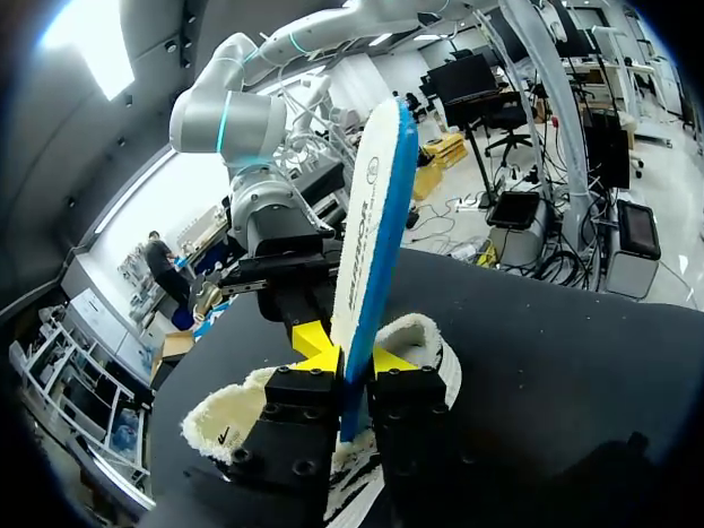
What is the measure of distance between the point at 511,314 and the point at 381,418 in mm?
164

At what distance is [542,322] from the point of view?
143mm

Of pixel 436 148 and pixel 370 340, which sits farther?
pixel 436 148

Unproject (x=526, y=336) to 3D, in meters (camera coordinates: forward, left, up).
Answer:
(0.146, -0.137, -0.058)

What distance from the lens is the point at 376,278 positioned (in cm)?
7.6

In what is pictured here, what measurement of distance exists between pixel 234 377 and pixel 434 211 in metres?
1.85

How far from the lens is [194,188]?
3.61 m

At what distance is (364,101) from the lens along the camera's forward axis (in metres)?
4.88

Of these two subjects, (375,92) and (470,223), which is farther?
(375,92)

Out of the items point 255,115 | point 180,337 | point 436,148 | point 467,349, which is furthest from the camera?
point 436,148

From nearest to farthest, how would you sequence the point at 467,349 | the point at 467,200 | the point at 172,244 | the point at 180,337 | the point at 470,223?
the point at 467,349 → the point at 180,337 → the point at 470,223 → the point at 467,200 → the point at 172,244

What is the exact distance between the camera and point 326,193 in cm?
127.7

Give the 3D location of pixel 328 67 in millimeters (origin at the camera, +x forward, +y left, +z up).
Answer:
(4245, 597, 4676)

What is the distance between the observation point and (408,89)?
5015 mm

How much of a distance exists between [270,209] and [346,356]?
7.61 inches

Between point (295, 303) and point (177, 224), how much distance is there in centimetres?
476.3

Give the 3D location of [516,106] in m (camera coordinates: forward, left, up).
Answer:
(1.423, -1.493, 1.428)

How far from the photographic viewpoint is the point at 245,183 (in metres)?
0.27

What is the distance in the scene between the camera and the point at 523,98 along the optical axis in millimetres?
543

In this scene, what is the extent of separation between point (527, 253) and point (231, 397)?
1048 mm

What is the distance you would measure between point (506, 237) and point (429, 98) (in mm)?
5988

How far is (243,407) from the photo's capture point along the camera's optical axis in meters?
0.11
